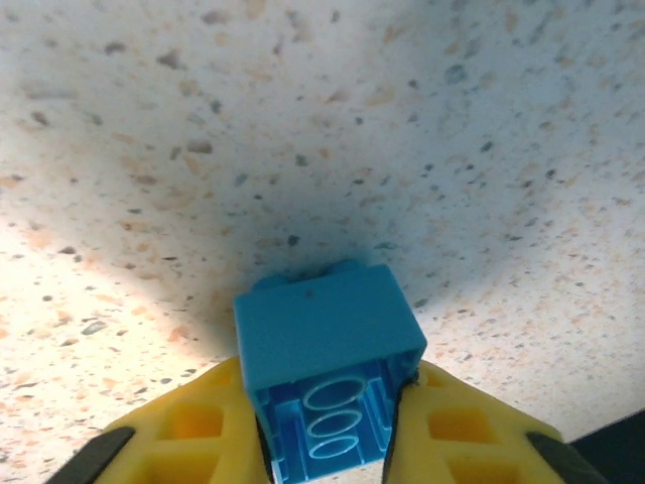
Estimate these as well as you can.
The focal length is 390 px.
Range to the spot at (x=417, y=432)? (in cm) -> 6.1 cm
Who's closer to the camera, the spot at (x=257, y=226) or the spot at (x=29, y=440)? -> The spot at (x=257, y=226)
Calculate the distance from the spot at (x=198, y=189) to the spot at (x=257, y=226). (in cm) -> 1.3 cm
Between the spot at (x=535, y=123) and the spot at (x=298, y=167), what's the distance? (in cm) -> 4.5 cm
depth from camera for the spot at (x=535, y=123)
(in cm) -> 7.1 cm
